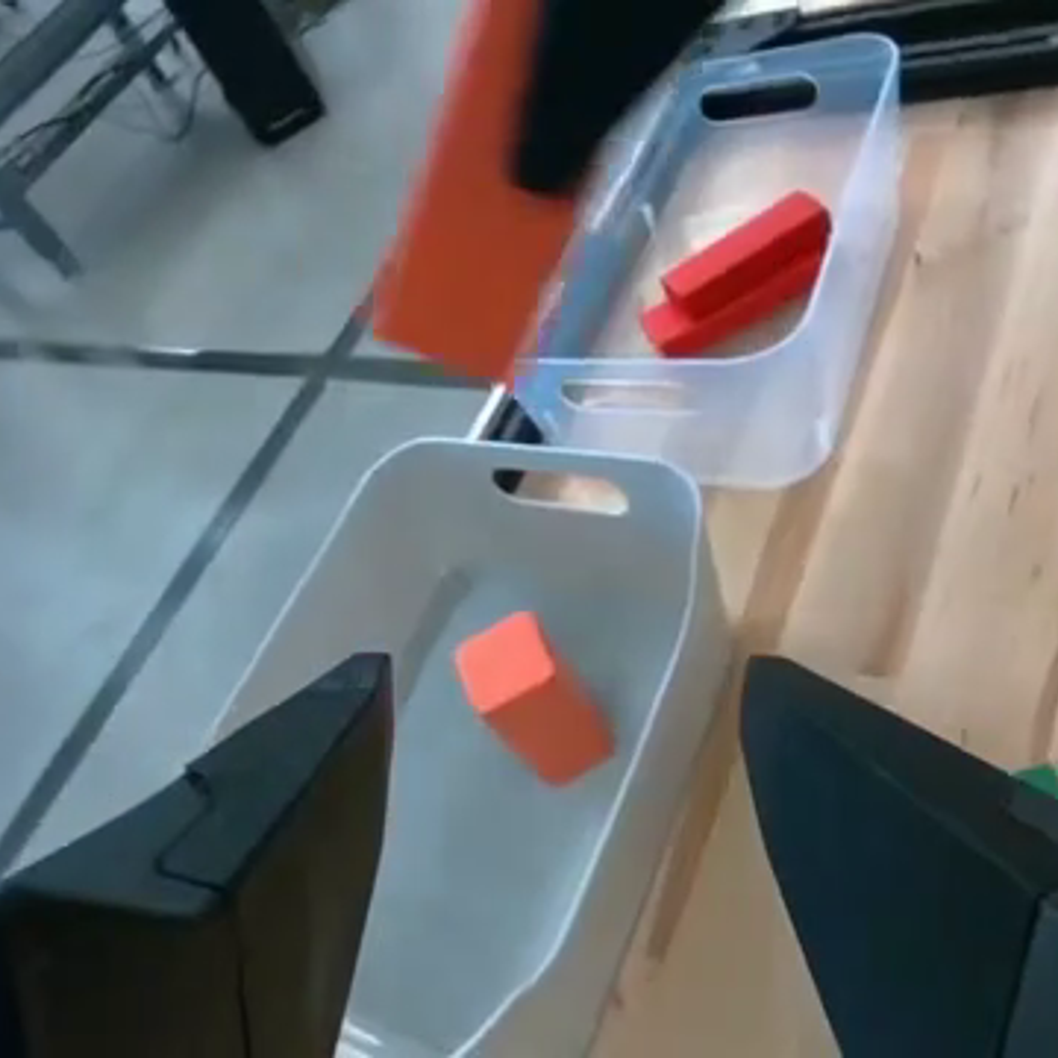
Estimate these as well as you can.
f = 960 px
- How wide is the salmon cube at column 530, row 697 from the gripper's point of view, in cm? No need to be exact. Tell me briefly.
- The salmon cube at column 530, row 697 measures 3 centimetres across.
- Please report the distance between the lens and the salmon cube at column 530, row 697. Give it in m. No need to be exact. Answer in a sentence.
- Relative to the camera, the salmon cube at column 530, row 697 sits at a depth of 0.30 metres.
